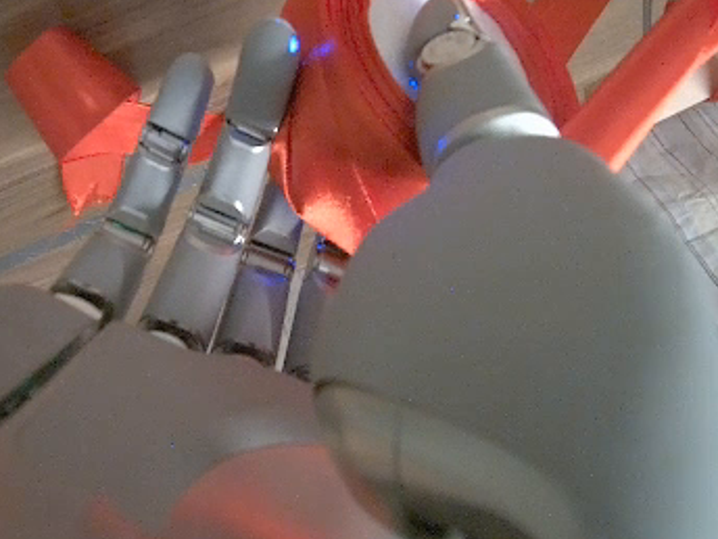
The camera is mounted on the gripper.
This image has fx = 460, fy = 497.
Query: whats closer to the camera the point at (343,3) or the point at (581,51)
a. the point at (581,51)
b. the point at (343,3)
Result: b. the point at (343,3)
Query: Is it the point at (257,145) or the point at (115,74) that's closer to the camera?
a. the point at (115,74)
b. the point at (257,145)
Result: b. the point at (257,145)
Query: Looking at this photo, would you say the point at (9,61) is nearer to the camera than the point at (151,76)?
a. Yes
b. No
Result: a. Yes
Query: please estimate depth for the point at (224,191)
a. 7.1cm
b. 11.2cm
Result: b. 11.2cm
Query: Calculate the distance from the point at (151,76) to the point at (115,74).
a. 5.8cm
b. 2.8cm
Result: b. 2.8cm
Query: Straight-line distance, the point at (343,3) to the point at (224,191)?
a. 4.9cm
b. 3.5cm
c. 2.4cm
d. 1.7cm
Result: a. 4.9cm
